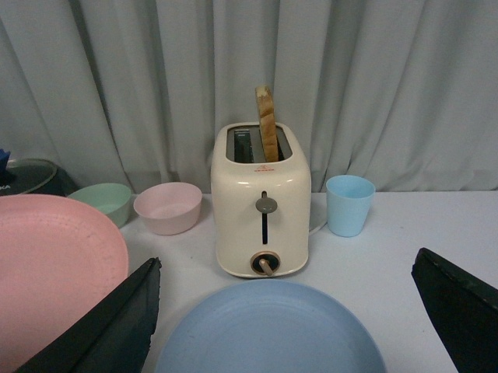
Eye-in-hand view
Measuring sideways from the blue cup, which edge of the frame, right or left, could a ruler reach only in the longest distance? left
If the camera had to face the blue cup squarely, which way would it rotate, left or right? right
